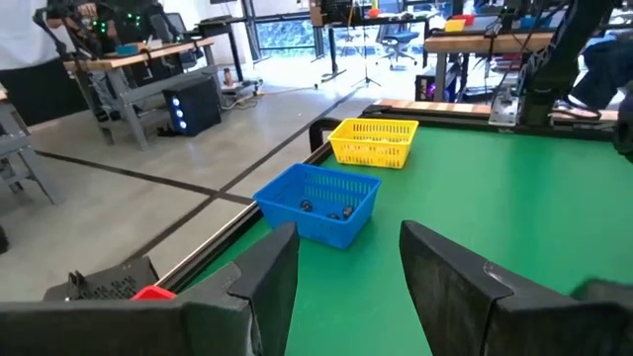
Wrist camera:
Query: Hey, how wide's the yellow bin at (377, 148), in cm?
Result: 15.4
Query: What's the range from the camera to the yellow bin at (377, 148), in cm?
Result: 60.0
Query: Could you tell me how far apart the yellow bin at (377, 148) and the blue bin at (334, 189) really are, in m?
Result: 0.132
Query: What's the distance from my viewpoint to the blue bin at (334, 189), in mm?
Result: 528
